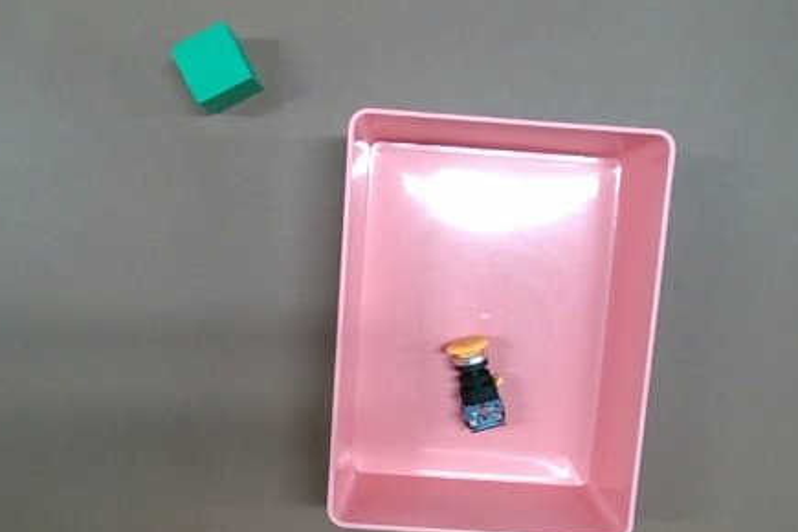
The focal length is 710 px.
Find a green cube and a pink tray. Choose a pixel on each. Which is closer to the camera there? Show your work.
Green cube: pixel (213, 63), depth ~ 55.5 cm
Pink tray: pixel (514, 232), depth ~ 61.9 cm
Compare the depths: 55.5 < 61.9
Answer: green cube
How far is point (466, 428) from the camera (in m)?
0.64
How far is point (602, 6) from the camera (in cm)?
59.5
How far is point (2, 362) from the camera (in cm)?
64.0
